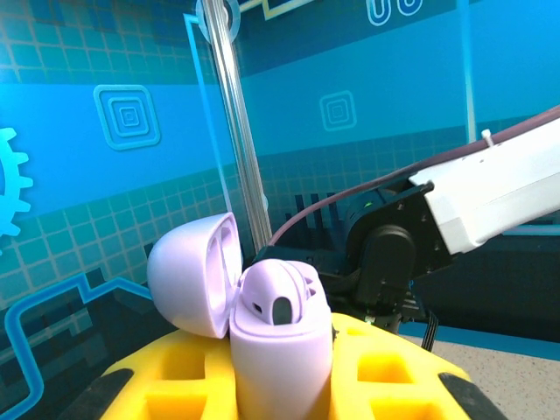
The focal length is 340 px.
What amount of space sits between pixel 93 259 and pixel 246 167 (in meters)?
0.41

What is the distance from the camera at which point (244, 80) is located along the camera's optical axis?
81.8 centimetres

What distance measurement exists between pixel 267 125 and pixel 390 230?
25.35 inches

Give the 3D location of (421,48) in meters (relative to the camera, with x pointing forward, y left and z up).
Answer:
(0.599, -0.251, 0.286)

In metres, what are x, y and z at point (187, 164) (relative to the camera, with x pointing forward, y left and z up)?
(0.737, 0.199, 0.096)

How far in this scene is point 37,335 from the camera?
49.6 centimetres

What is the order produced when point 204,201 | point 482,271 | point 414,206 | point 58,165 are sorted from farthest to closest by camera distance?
point 204,201, point 482,271, point 58,165, point 414,206

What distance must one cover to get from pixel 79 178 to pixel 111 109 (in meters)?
0.14

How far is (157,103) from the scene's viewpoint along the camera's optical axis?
26.76 inches

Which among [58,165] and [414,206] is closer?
[414,206]

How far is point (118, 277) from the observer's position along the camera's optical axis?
23.69 inches

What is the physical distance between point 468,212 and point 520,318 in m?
0.56

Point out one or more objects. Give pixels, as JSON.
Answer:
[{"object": "open lilac charging case", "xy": [280, 324]}]

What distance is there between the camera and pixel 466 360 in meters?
0.60

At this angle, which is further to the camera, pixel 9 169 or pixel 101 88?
pixel 101 88

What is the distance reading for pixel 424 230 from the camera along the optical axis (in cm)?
22.6

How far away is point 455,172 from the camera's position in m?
0.23

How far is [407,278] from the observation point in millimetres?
223
